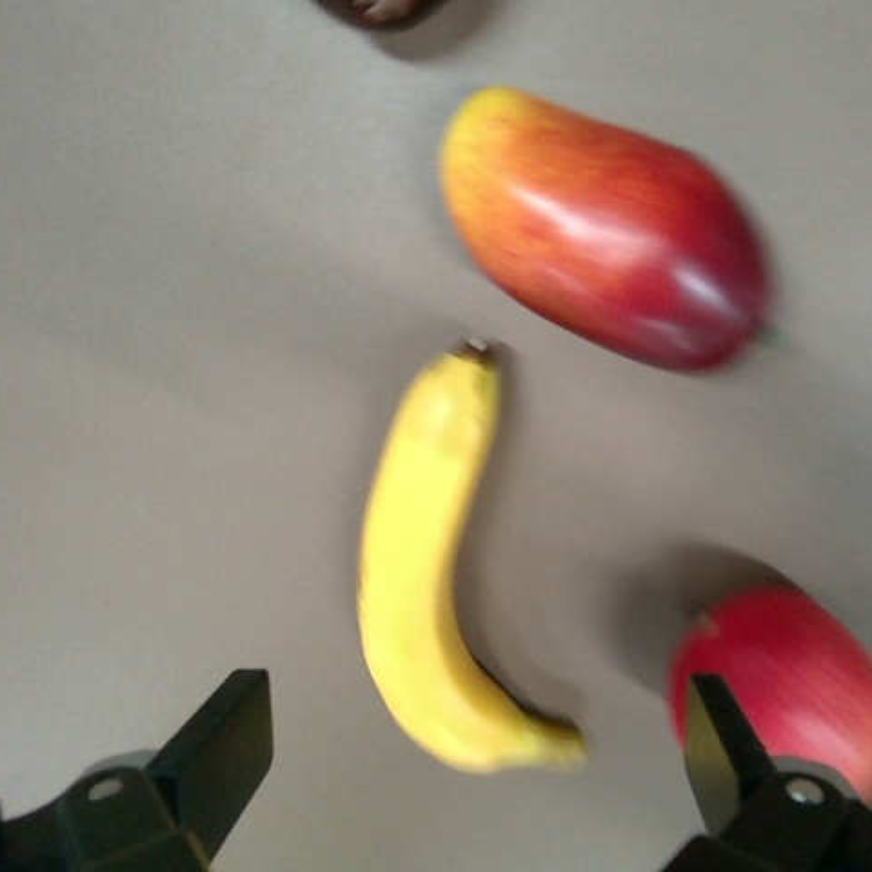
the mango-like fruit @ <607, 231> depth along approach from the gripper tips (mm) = 55
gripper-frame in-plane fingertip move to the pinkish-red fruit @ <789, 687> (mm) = 98 right, then 24 down
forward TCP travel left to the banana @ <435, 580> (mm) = 113
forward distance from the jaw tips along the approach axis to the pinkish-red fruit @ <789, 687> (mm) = 64
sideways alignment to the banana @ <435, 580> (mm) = 24 left
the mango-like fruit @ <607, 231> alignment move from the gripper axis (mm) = 36 right, then 121 up
